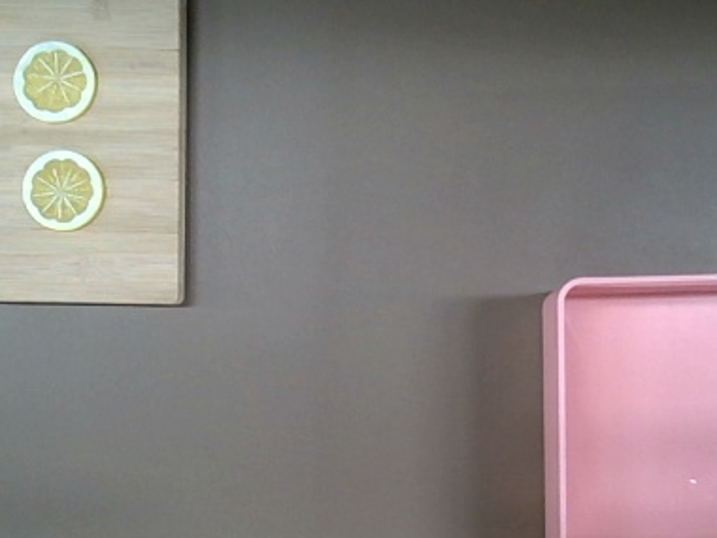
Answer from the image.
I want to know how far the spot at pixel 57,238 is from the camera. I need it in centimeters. 55.2 centimeters
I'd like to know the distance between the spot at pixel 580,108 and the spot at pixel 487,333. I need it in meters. 0.180 meters
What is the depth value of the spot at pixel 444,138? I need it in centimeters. 55.3 centimeters
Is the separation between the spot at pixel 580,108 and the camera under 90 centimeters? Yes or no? yes
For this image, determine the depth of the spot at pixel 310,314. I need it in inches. 21.8 inches
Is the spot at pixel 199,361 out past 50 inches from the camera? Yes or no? no
